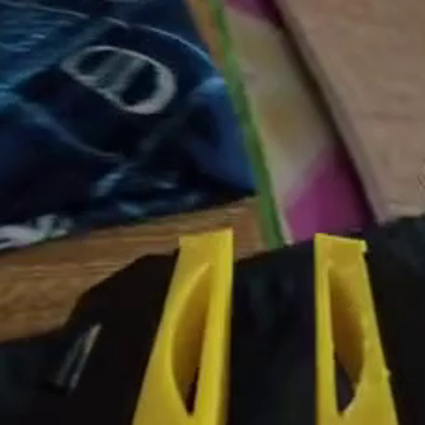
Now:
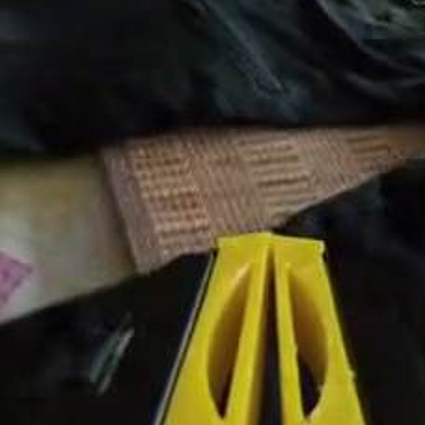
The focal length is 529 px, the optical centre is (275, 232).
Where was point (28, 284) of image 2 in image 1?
out of view
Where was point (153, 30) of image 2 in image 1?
out of view
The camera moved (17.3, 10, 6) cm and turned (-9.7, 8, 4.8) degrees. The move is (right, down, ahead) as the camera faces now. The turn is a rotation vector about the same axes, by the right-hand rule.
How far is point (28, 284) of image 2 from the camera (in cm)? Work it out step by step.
Same point in image 1: out of view, so can't triangulate
Estimated depth ~ 23.9 cm
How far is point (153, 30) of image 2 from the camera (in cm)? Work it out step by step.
Same point in image 1: out of view, so can't triangulate
Estimated depth ~ 31.5 cm
